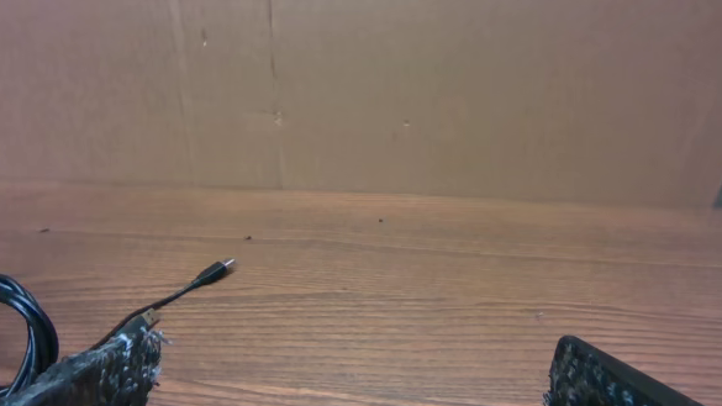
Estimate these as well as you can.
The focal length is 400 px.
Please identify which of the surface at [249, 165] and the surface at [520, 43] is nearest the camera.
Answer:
the surface at [520, 43]
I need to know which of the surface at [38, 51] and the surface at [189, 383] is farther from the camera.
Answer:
the surface at [38, 51]
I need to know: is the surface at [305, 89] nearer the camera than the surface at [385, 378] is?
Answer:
no
